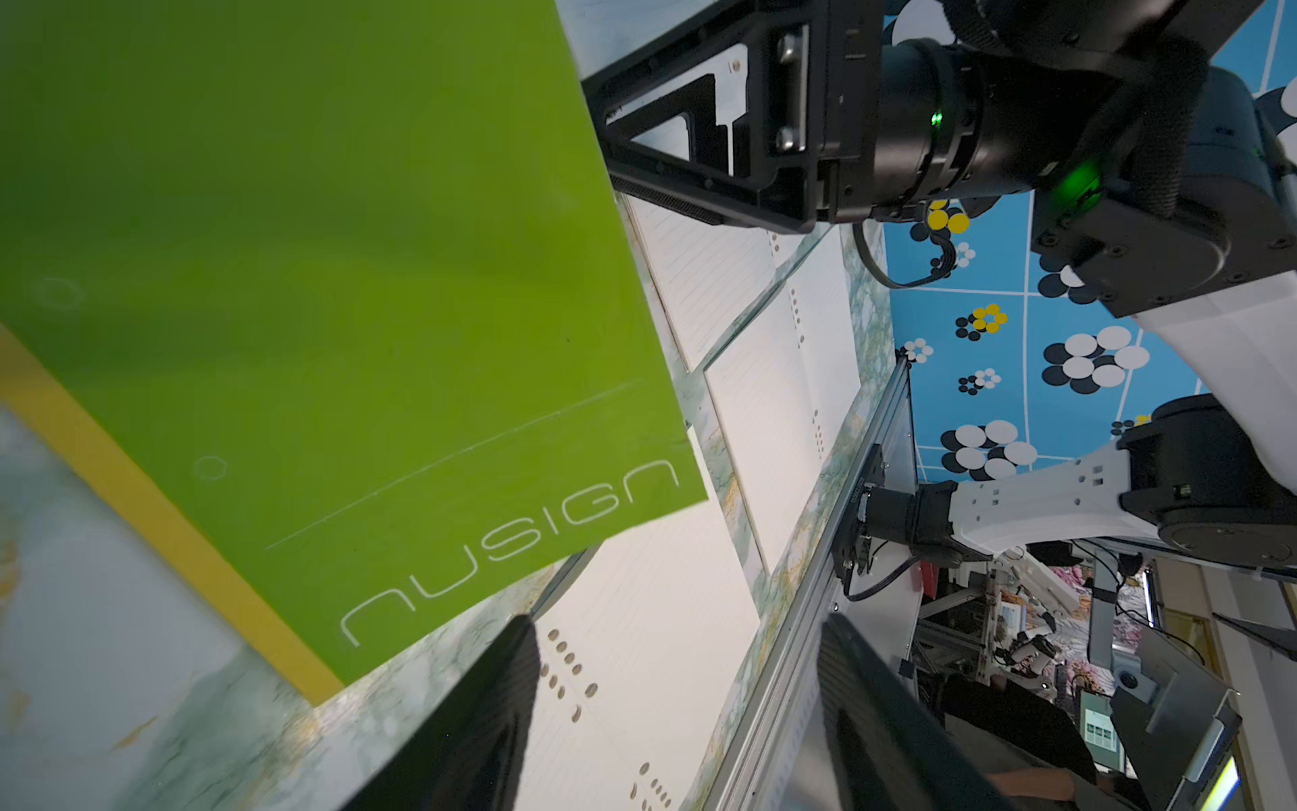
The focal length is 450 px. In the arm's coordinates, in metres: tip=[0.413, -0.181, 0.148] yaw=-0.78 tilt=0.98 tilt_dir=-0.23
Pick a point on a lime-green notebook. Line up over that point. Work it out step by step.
Lime-green notebook: pixel (227, 378)
Where the gripper would land: (406, 520)
Error right in the picture ~ -0.051 m
Error up in the picture ~ 0.051 m
Picture right, in the arm's axes = (cos(yaw), sin(yaw)) = (cos(-0.78), sin(-0.78)) = (0.711, -0.703)
Picture up, in the arm's axes = (-sin(yaw), cos(yaw)) = (0.703, 0.711)
Move = error right * picture right + error up * picture up = -0.051 * (0.711, -0.703) + 0.051 * (0.703, 0.711) = (0.000, 0.072) m
Goal = tip + move = (0.413, -0.181) + (0.000, 0.072) = (0.413, -0.109) m
Length of the move = sqrt(0.000**2 + 0.072**2) = 0.072 m
Lined up before the move (within 0.02 m)? 0.072 >= 0.02, so no
